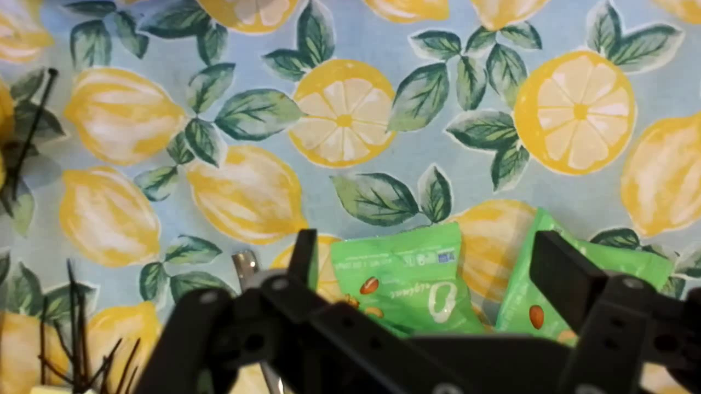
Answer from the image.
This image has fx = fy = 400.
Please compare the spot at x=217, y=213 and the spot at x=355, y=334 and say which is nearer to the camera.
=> The spot at x=355, y=334
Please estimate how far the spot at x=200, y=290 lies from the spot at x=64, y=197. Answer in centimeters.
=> 25.1 cm
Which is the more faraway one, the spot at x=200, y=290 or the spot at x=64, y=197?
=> The spot at x=64, y=197
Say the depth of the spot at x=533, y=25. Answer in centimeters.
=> 27.0 cm
